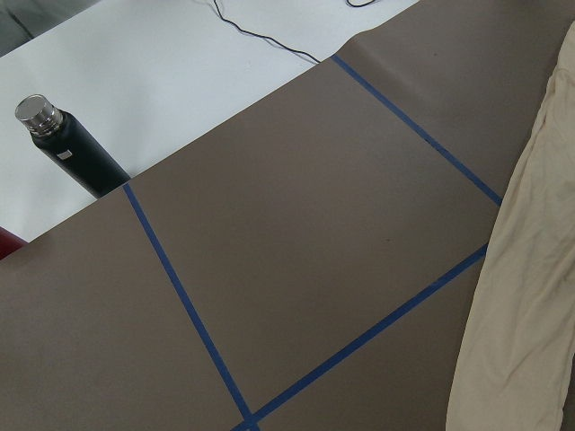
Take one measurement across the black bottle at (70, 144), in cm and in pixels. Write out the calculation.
Physical span ≈ 6.5 cm
Endpoints: (54, 161), (85, 130)
Span in pixels = √((85 − 54)² + (161 − 130)²) = 44 px
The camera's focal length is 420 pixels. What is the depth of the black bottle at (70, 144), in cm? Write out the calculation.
Depth = focal length × physical span ÷ span in pixels = 420 × 6.5 ÷ 44 = 62.0 cm
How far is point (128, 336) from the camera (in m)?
0.534
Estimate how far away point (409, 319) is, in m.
0.484
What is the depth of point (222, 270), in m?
0.554
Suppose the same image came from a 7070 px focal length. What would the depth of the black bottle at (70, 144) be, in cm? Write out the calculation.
Depth = focal length × physical span ÷ span in pixels = 7070 × 6.5 ÷ 44 = 1044.4 cm
